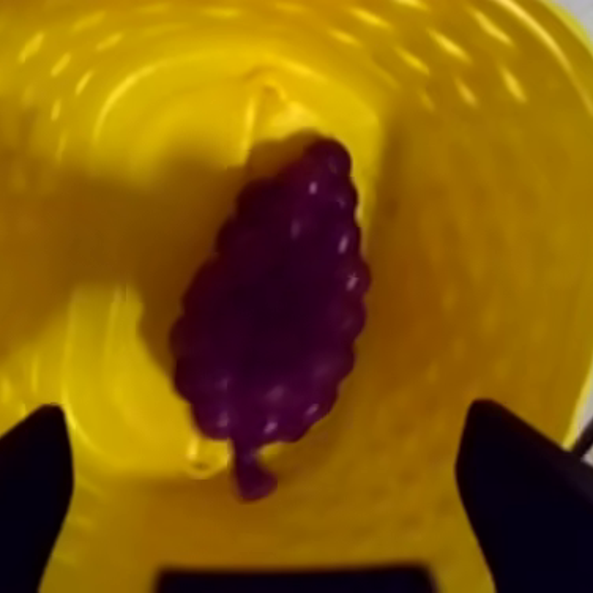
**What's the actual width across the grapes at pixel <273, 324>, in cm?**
7.1 centimeters

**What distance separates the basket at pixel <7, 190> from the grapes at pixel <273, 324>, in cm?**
11.0 centimeters

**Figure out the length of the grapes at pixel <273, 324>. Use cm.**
12.2 centimeters

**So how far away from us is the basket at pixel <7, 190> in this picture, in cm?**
18.5 centimeters

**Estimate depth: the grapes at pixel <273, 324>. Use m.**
0.234 meters

